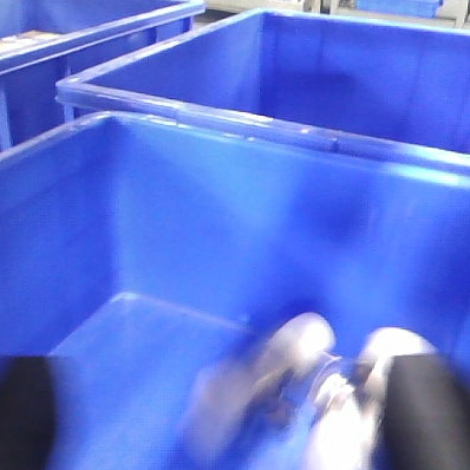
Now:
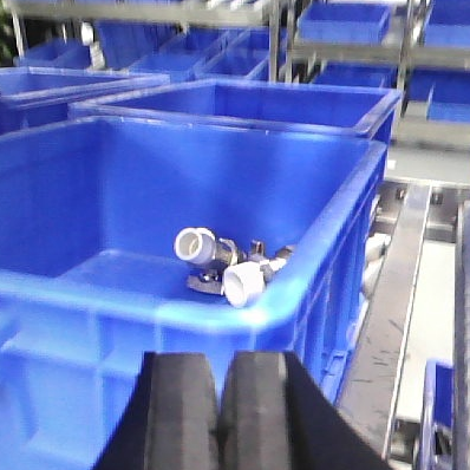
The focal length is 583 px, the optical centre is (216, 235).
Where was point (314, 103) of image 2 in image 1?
[399, 44]
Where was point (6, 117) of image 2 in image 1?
out of view
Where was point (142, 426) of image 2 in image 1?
on the gripper
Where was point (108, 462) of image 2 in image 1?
on the gripper
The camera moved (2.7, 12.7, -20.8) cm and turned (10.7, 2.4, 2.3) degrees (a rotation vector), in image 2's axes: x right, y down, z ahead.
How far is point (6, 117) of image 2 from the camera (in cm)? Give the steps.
Match in image 1: out of view, so can't triangulate
Depth: about 71.9 cm
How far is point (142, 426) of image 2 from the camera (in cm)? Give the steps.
Match in image 1: it moves with the camera, so can't triangulate
Depth: about 9.2 cm
